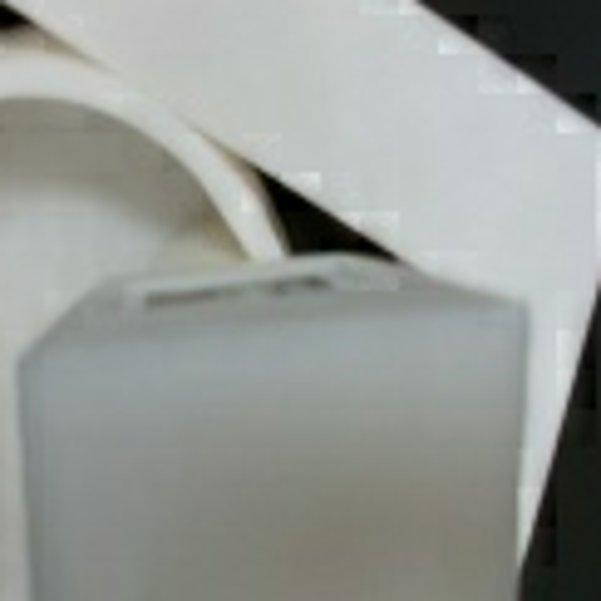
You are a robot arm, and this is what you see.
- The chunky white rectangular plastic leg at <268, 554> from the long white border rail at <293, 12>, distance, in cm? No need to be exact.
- 6 cm.
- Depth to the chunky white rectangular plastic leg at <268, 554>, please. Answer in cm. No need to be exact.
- 6 cm.
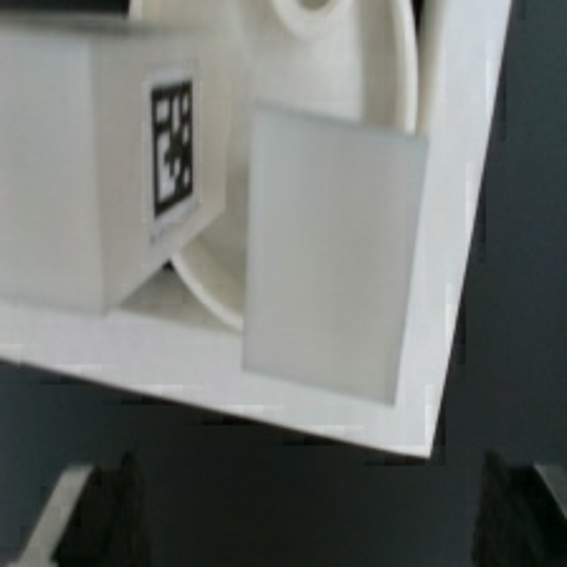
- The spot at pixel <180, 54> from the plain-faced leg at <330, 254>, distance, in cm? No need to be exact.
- 6 cm.
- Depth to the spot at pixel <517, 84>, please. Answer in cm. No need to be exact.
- 16 cm.
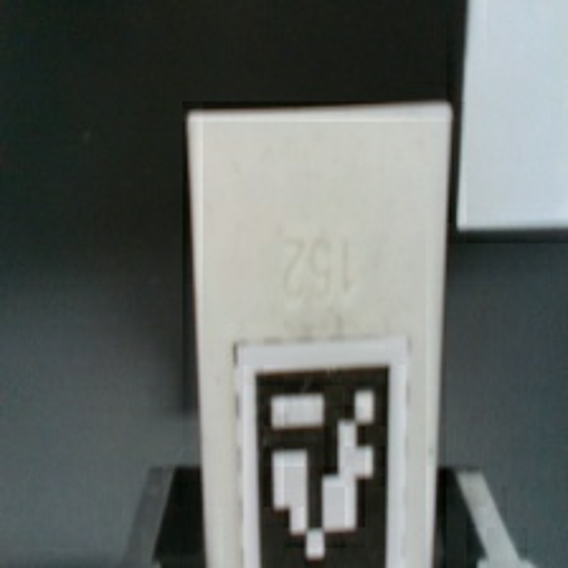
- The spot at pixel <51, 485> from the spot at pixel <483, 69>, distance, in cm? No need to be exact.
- 12 cm.
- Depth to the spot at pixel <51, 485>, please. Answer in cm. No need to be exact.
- 10 cm.
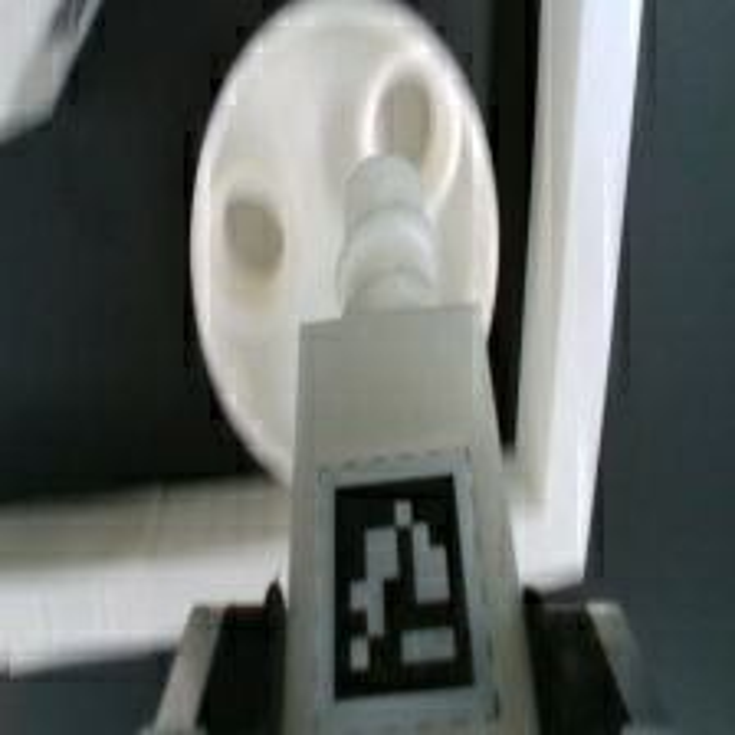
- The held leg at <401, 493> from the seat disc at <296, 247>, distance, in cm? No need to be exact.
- 12 cm.
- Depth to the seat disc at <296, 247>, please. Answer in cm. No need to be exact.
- 19 cm.
